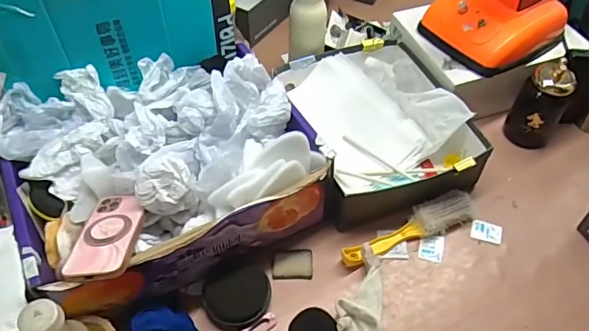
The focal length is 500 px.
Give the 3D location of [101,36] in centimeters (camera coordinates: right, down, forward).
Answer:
(-26.9, -17.9, 69.2)

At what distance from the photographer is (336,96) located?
892mm

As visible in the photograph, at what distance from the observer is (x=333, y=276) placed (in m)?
0.734

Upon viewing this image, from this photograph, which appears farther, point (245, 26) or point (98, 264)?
point (245, 26)

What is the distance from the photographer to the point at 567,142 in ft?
2.860

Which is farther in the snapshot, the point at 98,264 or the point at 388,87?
the point at 388,87

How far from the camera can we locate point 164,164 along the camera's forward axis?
2.079ft

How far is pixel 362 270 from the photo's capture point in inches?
28.80

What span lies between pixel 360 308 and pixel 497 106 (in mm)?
478

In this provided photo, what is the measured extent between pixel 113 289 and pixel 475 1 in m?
0.717

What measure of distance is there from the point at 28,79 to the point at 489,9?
721 millimetres

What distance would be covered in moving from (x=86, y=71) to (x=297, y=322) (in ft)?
1.489

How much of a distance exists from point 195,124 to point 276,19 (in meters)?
0.483

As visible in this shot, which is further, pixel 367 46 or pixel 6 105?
pixel 367 46

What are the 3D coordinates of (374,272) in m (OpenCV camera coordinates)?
(0.114, 0.152, 0.706)

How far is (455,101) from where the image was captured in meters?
0.801

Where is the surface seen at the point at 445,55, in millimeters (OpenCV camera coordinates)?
(262, -190, 862)

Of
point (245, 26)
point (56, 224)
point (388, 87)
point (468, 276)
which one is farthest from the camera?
point (245, 26)

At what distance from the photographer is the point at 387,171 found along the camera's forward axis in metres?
0.827

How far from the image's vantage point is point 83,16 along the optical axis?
0.666 metres

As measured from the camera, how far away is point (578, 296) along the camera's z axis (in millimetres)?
701

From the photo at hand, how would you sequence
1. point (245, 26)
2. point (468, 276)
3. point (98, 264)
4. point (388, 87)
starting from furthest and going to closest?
point (245, 26) > point (388, 87) > point (468, 276) > point (98, 264)

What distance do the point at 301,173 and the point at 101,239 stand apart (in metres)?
0.263
